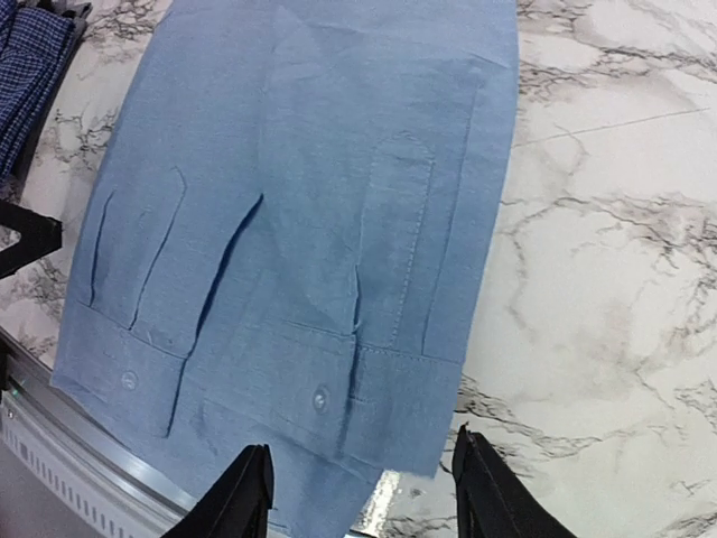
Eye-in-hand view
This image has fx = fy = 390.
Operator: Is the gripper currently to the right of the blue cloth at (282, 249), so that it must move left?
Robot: yes
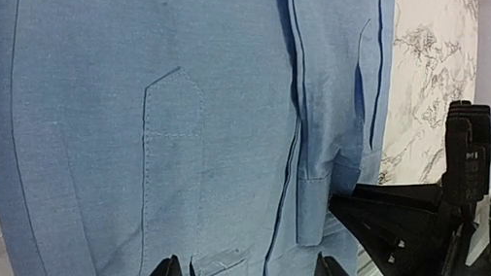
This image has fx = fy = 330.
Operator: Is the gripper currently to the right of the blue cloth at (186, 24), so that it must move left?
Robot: yes
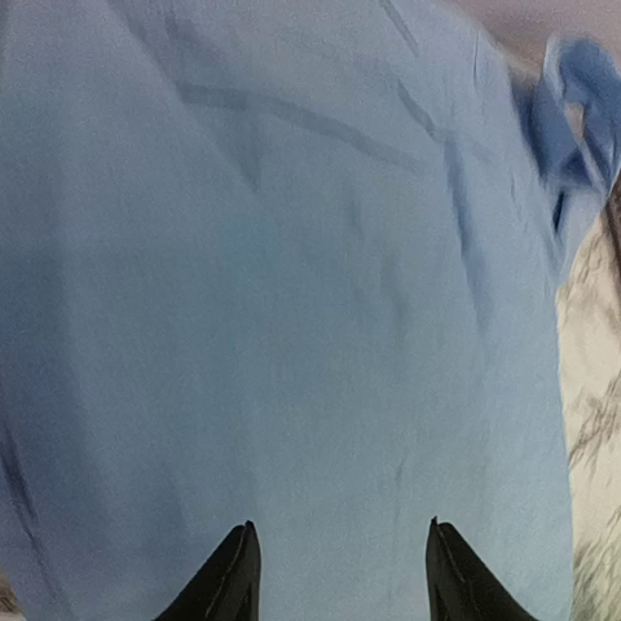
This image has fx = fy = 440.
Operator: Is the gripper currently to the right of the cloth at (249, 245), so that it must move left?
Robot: yes
